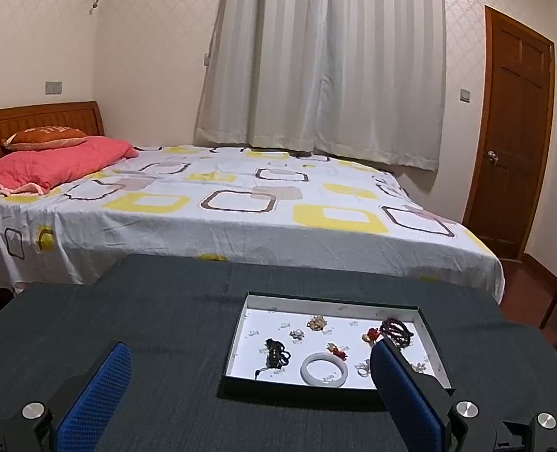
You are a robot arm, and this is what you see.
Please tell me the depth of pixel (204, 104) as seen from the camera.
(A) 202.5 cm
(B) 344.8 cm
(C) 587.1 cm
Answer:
(A) 202.5 cm
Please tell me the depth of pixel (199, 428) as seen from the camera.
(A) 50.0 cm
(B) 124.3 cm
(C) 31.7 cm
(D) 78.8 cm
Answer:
(C) 31.7 cm
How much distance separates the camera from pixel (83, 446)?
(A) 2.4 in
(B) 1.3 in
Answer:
(A) 2.4 in
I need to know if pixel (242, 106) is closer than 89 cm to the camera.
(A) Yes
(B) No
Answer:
(B) No
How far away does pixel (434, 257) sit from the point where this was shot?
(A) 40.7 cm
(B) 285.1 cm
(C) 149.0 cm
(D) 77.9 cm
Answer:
(D) 77.9 cm
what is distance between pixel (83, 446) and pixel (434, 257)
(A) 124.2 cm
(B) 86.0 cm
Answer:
(B) 86.0 cm
